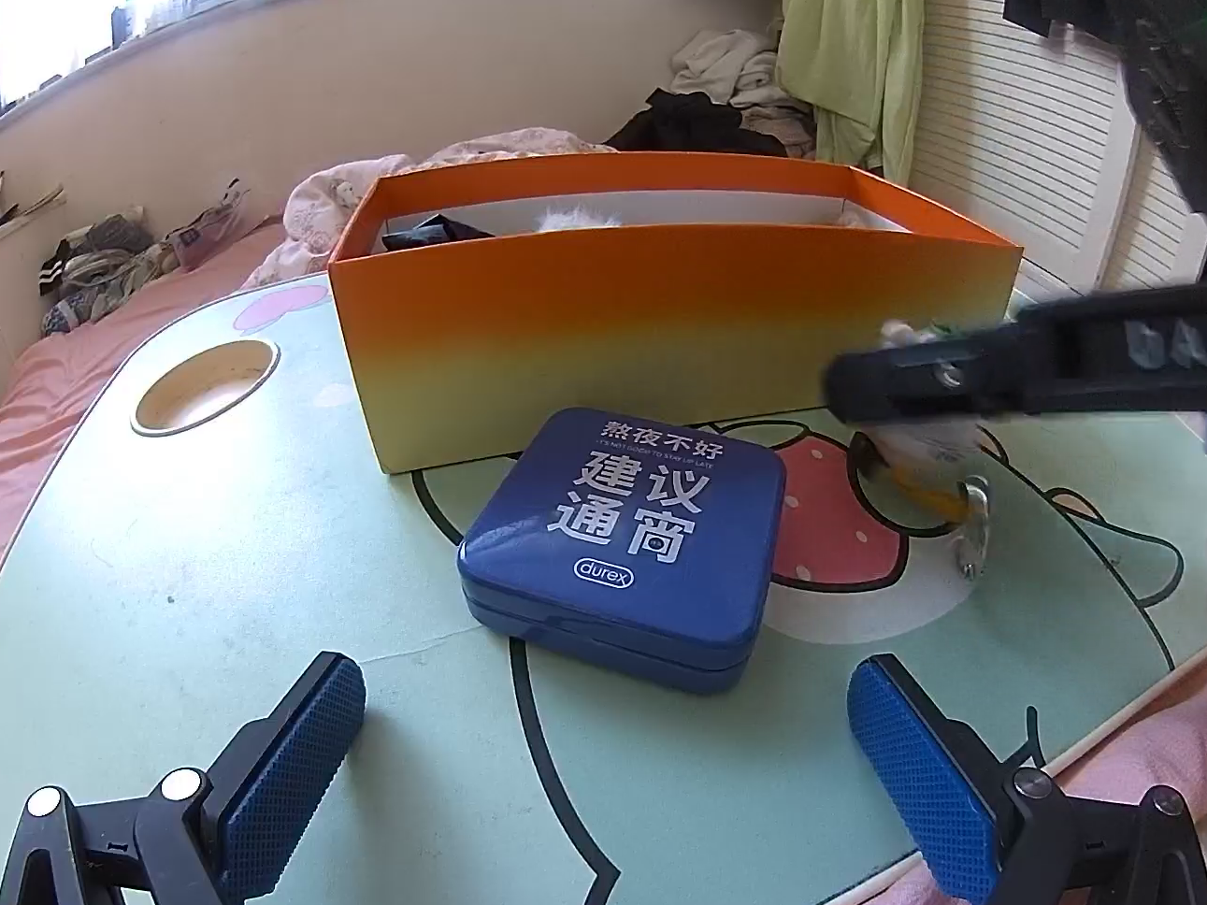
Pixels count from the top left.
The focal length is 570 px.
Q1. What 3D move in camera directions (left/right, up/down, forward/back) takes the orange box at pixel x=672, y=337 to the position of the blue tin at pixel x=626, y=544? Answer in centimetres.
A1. 1.6 to the left, 5.9 down, 4.1 back

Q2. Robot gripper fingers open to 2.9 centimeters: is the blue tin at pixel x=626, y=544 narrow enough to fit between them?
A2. Nope

